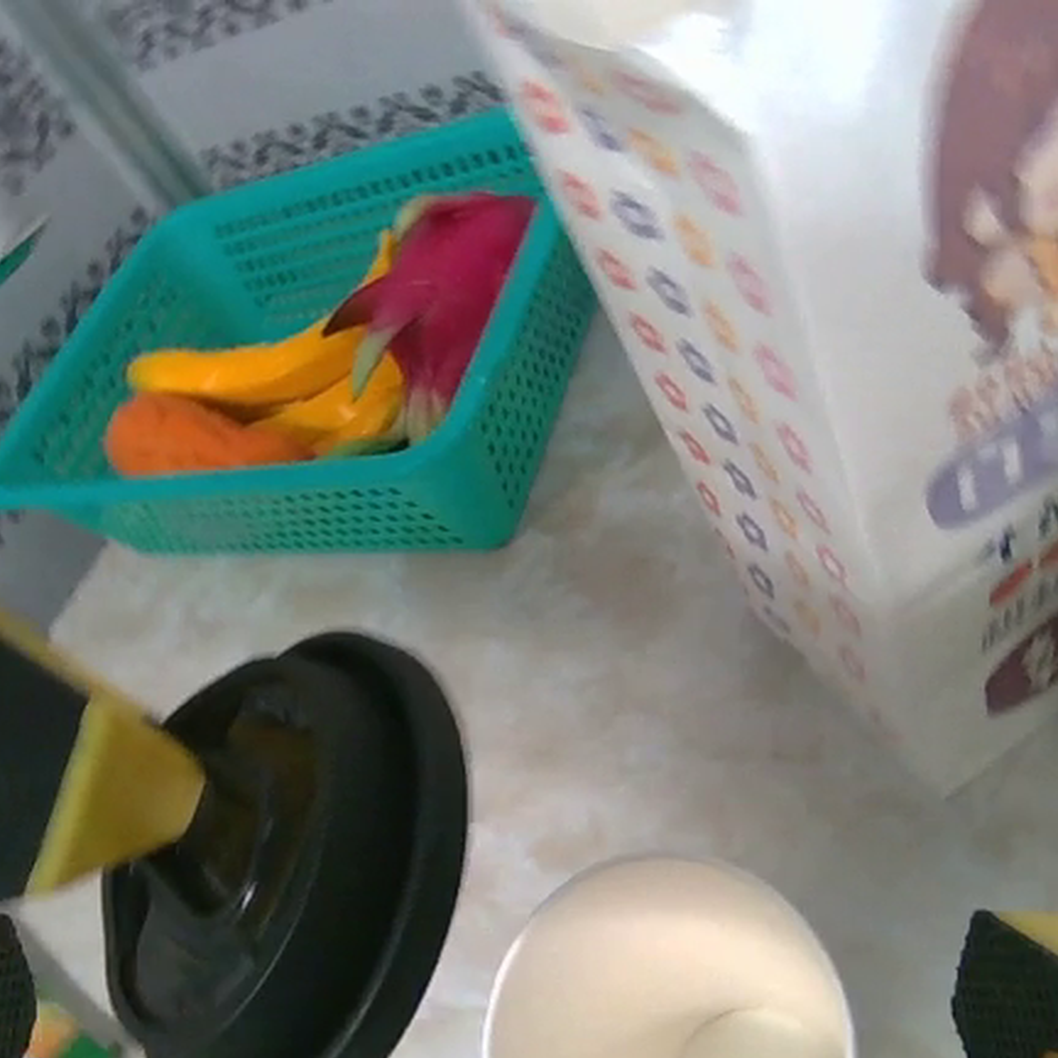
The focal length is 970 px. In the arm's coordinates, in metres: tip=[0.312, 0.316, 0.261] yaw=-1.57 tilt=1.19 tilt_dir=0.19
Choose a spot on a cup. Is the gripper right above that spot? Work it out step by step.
Cup: at (667, 1027)
Where the gripper would land: below the picture
Error right in the picture ≈ -0.049 m
Error up in the picture ≈ 0.059 m
Picture right, in the arm's axes = (cos(yaw), sin(yaw)) = (cos(-1.57), sin(-1.57)) = (0.001, -1.000)
Picture up, in the arm's axes = (-sin(yaw), cos(yaw)) = (1.000, 0.001)
Move = error right * picture right + error up * picture up = -0.049 * (0.001, -1.000) + 0.059 * (1.000, 0.001) = (0.059, 0.049) m
Target = tip + move = (0.312, 0.316) + (0.059, 0.049) = (0.371, 0.365) m
Distance to move = sqrt(0.059^2 + 0.049^2) = 0.077 m
Lined up (within 0.02 m)? 0.077 >= 0.02, so no
